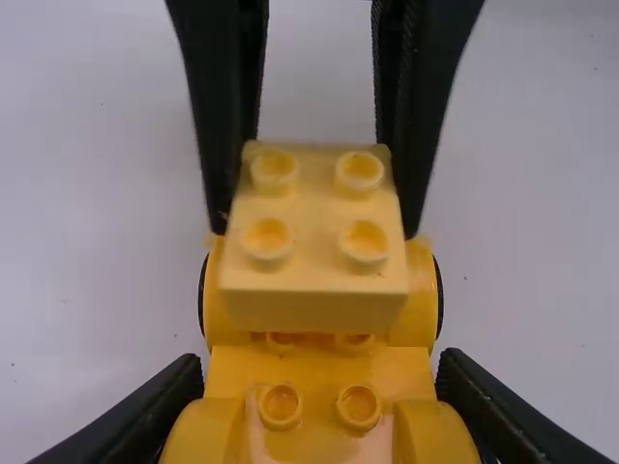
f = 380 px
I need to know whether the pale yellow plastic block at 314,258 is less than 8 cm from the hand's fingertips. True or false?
True

